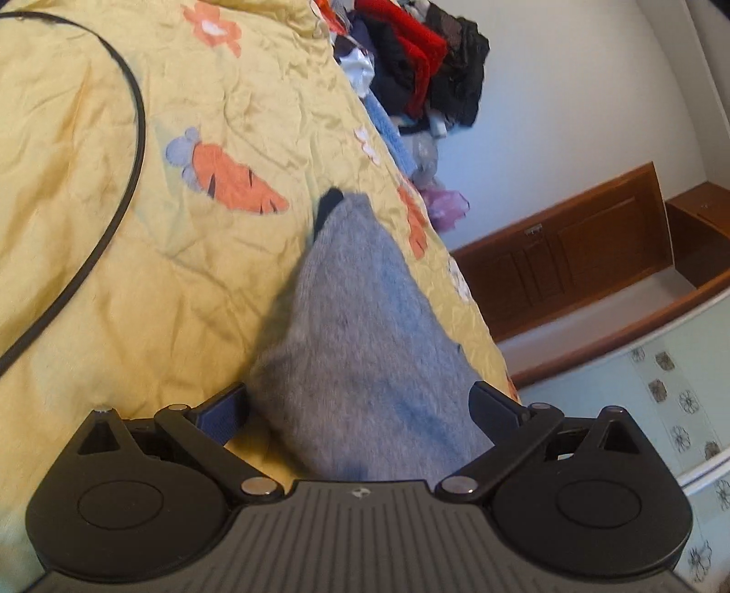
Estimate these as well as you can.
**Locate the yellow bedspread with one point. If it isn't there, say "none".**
183,283

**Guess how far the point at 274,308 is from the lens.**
18.4 cm

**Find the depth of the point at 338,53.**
57.8 cm

